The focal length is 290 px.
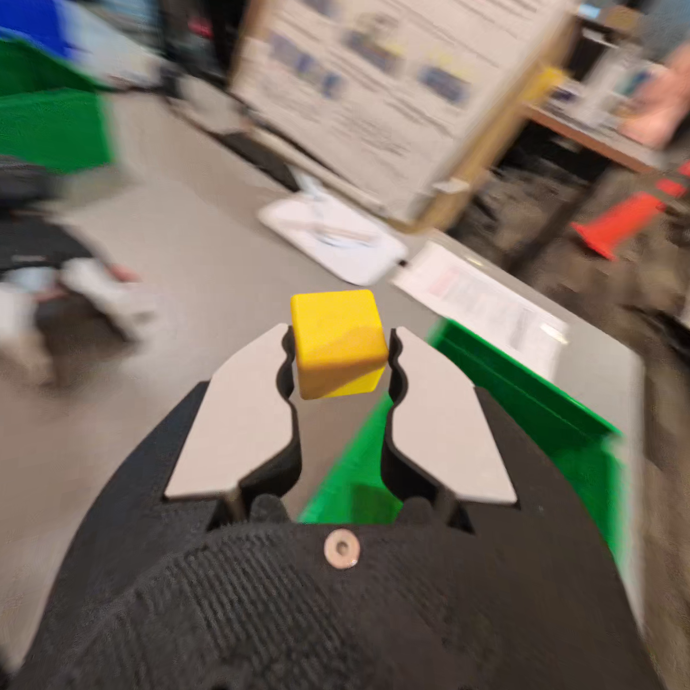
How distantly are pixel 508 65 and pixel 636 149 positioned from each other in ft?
5.02

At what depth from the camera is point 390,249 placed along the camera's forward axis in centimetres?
54.4

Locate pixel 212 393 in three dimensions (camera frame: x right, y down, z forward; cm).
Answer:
(-4.0, 1.5, 8.8)

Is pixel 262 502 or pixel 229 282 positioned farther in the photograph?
pixel 229 282

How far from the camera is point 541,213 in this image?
259.2cm

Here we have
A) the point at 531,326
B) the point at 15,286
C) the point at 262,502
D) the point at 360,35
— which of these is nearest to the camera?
the point at 262,502

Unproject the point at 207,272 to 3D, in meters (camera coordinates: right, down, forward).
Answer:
(-0.194, -0.102, 0.413)

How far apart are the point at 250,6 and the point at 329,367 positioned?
2485 mm

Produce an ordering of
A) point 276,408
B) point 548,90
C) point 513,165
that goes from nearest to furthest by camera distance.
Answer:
1. point 276,408
2. point 548,90
3. point 513,165

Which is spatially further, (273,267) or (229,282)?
(273,267)

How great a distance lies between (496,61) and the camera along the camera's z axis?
274 millimetres

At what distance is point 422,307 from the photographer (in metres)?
0.48

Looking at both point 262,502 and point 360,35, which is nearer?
point 262,502

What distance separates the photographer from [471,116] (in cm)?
29.0

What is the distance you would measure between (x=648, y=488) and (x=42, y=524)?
1.88m

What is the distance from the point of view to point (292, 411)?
0.272 ft

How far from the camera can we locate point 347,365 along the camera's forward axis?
0.13 metres

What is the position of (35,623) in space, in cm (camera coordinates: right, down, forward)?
(-21.4, 19.2, 20.2)

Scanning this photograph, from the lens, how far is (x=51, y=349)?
30.4cm

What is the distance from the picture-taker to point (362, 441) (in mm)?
245

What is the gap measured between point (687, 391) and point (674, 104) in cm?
145.6

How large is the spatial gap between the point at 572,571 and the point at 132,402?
35.3cm

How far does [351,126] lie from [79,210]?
1.309 feet
